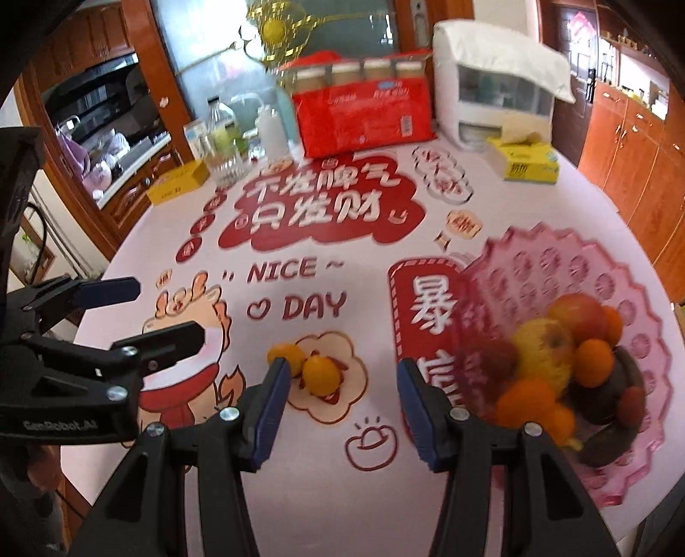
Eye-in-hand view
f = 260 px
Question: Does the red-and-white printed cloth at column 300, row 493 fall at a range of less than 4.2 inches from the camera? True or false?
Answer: false

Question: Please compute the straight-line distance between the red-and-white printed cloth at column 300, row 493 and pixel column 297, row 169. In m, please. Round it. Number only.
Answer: 0.53

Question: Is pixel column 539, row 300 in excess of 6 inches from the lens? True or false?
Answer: true

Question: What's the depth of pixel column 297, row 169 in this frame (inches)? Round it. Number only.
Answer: 19

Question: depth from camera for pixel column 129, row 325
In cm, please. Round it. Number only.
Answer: 32

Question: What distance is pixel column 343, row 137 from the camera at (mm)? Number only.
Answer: 457

